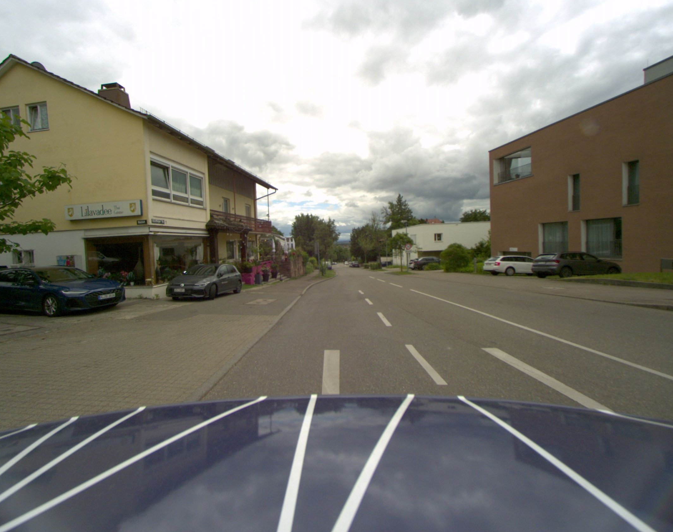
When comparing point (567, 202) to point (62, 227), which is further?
point (567, 202)

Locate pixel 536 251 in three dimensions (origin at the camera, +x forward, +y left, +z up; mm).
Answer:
(24241, -15831, 1180)

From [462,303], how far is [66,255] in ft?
51.1

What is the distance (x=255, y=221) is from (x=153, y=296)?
11312 mm

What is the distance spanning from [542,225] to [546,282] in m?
10.2

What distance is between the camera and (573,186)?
21.4 m

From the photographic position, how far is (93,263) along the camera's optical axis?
444 inches

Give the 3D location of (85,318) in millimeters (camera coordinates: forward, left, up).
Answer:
(8130, 7616, -1583)

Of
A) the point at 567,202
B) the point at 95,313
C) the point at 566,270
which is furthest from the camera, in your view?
the point at 567,202

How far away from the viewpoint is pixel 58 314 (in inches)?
292

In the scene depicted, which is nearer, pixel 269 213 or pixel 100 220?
pixel 100 220

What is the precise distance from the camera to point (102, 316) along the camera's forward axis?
8.43m

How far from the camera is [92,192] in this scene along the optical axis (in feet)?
34.8

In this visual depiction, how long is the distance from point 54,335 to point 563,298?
51.5 feet

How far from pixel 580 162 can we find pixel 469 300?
16981mm

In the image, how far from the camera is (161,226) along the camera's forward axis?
11.2m

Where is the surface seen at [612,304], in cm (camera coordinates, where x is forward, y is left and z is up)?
(963, -843, -115)

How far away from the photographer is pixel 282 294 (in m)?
14.1

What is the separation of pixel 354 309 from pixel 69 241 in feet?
39.3

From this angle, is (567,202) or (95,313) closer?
(95,313)

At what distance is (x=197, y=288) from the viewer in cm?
1053

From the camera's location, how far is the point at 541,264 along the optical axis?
17.5m

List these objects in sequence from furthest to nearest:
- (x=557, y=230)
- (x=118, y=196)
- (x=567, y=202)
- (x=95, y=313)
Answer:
(x=557, y=230), (x=567, y=202), (x=118, y=196), (x=95, y=313)
